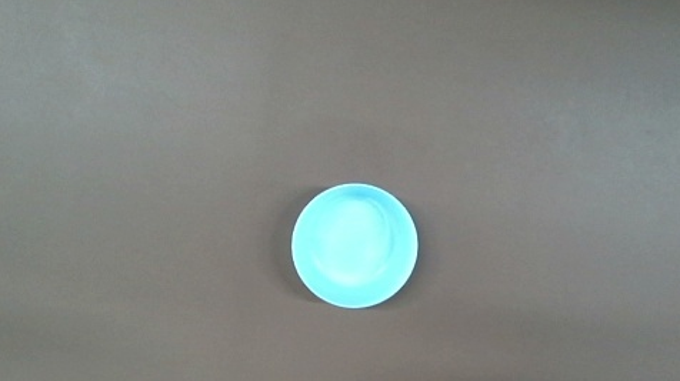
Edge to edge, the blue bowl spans 12.2 centimetres.
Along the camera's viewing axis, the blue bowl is 56.6 centimetres out.
